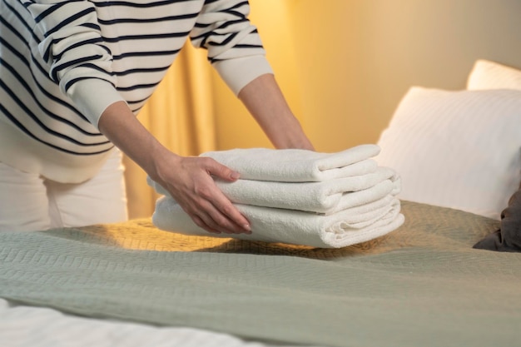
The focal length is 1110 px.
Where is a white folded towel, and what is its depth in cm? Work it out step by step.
Location: (295, 223)
Opposite edges: (152, 220), (402, 223)
Size in pixels = sqrt((402 - 152)^2 + (223 - 220)^2) = 250 px
True size: about 37.0 cm
Distance = focal length * true size / size in pixels = 1110 * 37.0 / 250 = 164.3 cm
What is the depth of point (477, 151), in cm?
206.1
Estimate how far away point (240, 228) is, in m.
1.663
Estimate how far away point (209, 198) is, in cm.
164.1
